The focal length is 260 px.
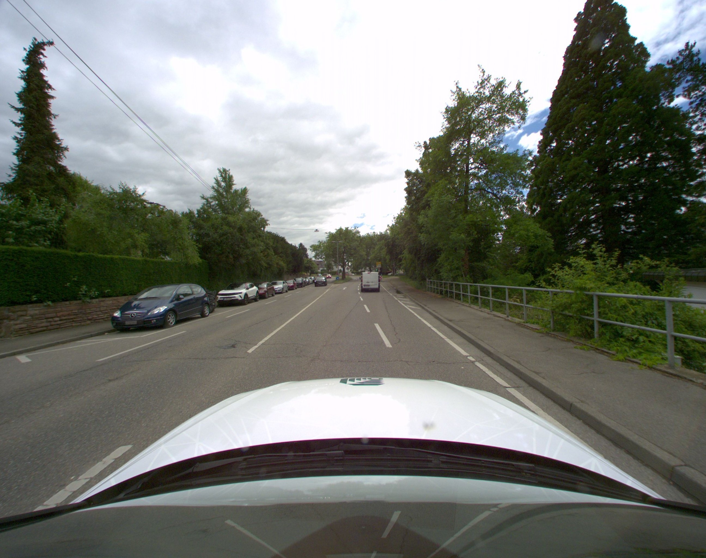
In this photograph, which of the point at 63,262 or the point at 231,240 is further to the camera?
the point at 231,240

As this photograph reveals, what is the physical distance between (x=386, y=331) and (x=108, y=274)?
12.1 m

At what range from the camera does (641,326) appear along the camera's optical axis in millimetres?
4821

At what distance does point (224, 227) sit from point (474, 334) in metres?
18.9

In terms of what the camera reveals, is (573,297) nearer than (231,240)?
Yes

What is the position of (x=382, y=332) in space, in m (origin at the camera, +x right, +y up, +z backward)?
(0.69, -1.51, -7.34)

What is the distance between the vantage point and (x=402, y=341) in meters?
6.43

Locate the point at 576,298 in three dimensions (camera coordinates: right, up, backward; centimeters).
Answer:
(467, -45, -564)

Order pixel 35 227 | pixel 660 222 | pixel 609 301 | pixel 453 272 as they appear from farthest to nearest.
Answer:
1. pixel 660 222
2. pixel 453 272
3. pixel 35 227
4. pixel 609 301

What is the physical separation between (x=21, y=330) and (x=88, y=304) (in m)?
2.20

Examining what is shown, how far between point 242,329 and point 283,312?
392cm

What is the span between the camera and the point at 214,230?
759 inches

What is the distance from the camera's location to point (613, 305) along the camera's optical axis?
4.97 m

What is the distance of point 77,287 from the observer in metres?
9.99

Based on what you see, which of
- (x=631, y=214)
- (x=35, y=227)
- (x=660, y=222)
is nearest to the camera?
(x=35, y=227)

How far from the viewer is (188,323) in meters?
10.4

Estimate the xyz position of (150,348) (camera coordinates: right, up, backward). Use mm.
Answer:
(-5031, -1695, -6410)

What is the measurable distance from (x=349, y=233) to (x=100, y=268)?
2053 inches

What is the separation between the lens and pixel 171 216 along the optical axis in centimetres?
1667

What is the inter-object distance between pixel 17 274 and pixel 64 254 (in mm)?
1472

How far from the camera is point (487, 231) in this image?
18.9 m

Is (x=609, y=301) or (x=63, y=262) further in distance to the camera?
(x=63, y=262)

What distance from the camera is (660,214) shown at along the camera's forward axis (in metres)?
20.1
